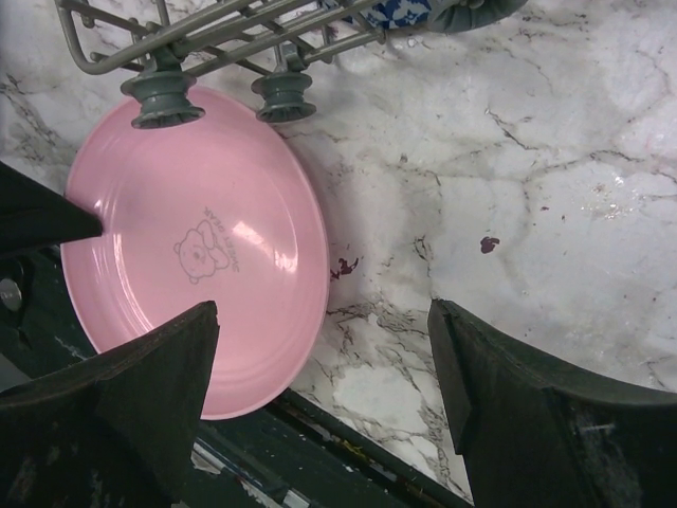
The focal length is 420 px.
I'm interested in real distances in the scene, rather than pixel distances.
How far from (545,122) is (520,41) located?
37 mm

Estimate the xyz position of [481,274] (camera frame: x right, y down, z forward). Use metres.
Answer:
(0.071, 0.009, 0.210)

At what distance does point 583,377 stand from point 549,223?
0.13 metres

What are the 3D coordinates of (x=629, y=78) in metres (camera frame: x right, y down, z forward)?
(0.121, -0.075, 0.171)

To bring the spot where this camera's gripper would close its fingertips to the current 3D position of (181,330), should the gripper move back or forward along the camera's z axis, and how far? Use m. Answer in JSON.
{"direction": "back", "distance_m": 0.033}

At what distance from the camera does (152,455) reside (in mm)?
98

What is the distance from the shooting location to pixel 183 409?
0.381 ft

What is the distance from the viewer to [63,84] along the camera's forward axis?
29.9cm

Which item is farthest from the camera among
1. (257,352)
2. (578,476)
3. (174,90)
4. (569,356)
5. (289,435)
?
(289,435)

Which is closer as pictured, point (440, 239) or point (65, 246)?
point (440, 239)

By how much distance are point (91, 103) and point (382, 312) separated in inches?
9.93

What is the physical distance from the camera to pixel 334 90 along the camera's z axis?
22.2 centimetres

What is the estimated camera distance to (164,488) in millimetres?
103

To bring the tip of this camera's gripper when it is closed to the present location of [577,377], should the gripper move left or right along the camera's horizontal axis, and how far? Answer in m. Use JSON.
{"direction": "right", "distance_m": 0.051}

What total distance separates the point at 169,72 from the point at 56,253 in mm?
264

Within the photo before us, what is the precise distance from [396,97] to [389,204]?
5.4cm

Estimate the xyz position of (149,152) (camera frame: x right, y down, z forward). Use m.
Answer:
(-0.128, -0.070, 0.275)

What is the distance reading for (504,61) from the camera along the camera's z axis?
0.19 metres

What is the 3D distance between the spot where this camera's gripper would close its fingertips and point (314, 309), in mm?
87

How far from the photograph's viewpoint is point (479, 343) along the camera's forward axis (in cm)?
10.1

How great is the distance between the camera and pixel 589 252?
18.9cm

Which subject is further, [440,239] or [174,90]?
[440,239]

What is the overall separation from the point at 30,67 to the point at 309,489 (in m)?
0.37

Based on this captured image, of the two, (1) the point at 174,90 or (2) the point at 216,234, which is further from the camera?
(2) the point at 216,234

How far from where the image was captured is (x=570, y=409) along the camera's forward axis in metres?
0.06

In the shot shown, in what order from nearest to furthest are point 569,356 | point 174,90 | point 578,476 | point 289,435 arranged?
point 578,476 → point 174,90 → point 569,356 → point 289,435

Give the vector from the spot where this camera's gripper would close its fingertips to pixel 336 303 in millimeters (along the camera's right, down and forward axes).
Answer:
(3, 8, 97)
